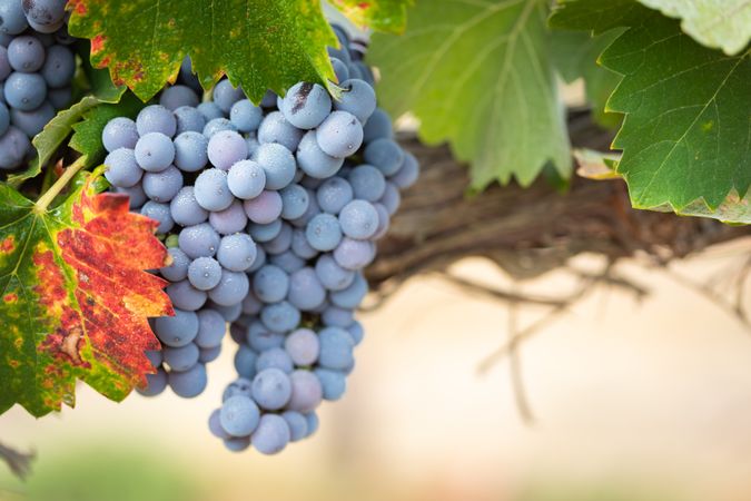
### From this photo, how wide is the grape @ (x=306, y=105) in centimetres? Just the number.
1.5

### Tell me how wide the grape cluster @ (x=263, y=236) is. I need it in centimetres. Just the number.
8.0

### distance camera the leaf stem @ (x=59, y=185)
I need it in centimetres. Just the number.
40.1

